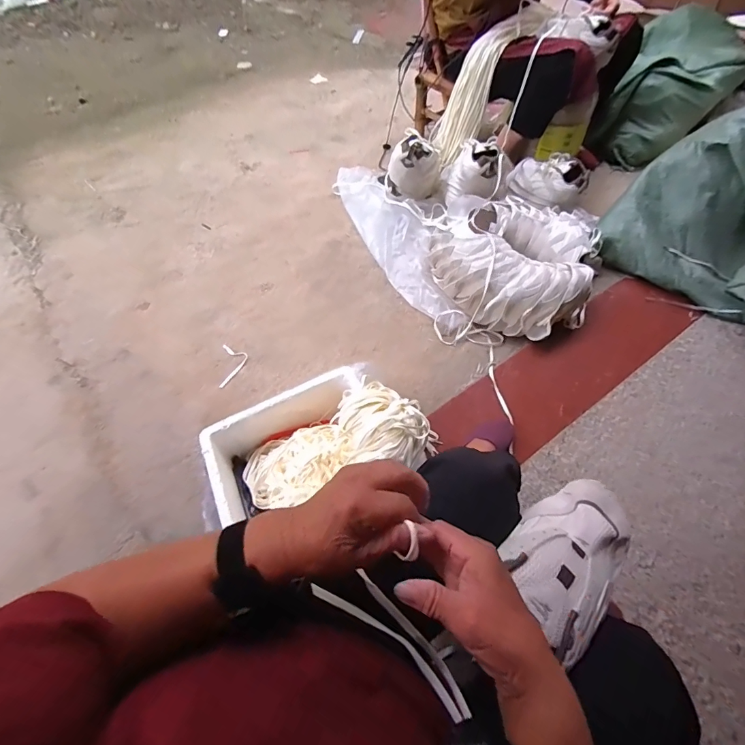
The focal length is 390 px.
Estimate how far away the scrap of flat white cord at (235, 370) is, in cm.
107.9
